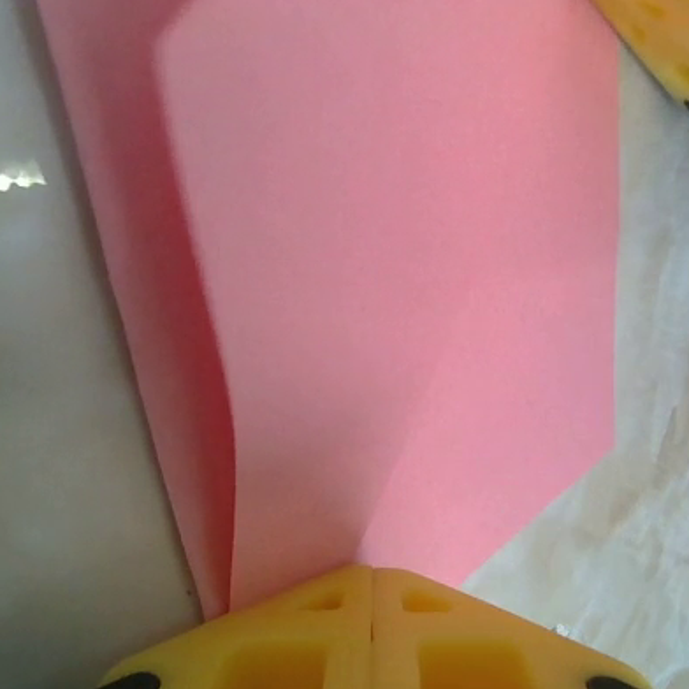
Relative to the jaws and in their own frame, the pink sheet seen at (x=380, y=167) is 1mm to the right, 55mm up and 16mm forward.
